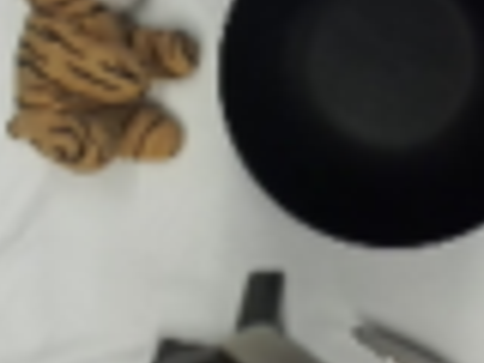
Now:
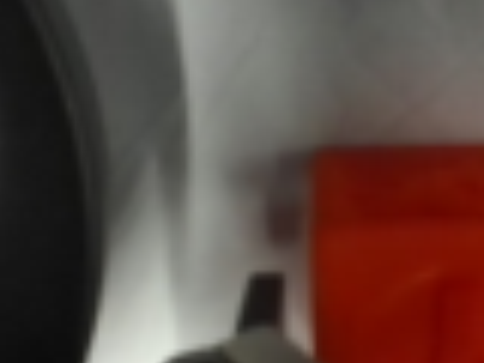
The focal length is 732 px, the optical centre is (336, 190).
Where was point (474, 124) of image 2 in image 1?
out of view
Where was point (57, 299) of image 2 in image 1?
out of view
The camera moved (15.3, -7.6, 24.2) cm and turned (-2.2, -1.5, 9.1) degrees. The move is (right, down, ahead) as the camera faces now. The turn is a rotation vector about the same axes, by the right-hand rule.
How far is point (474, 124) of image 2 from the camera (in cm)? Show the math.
Match in image 1: out of view, so can't triangulate
Estimated depth ≈ 16.9 cm
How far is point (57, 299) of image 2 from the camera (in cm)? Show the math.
Match in image 1: out of view, so can't triangulate
Estimated depth ≈ 15.0 cm
